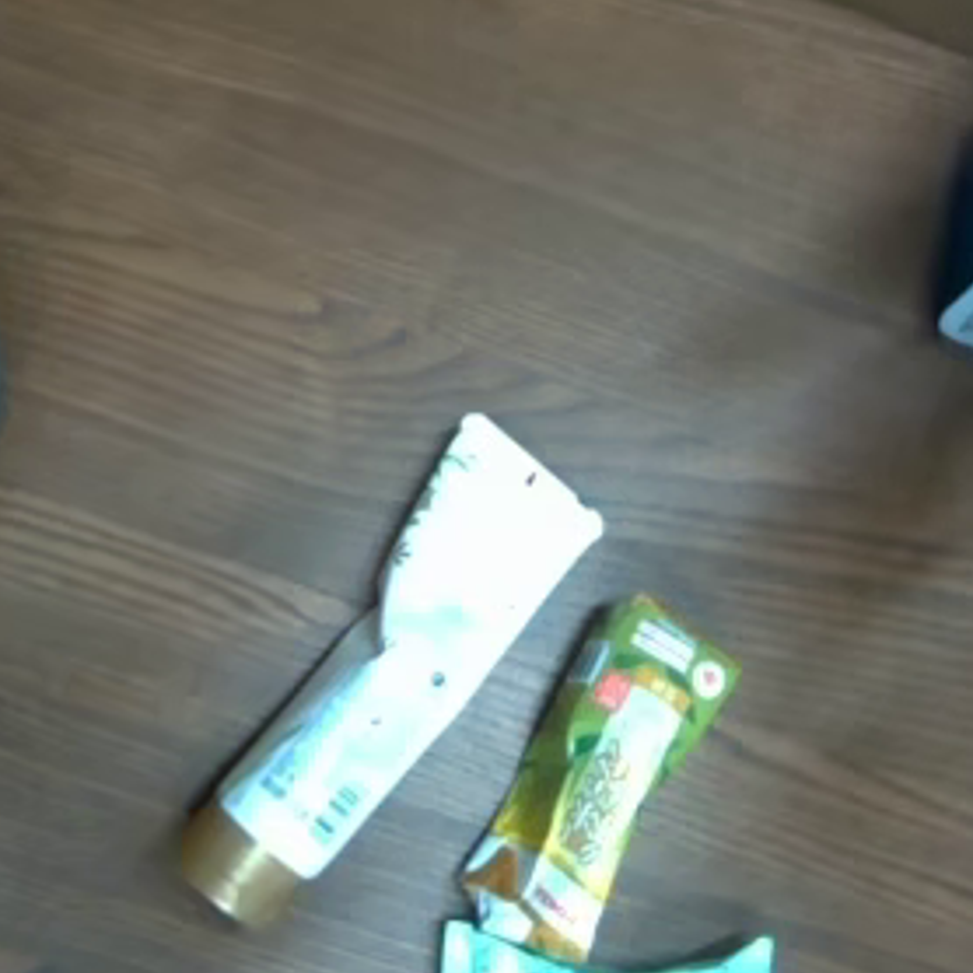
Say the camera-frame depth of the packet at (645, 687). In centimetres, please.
44.1 cm
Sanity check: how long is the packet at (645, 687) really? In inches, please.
5.4 in
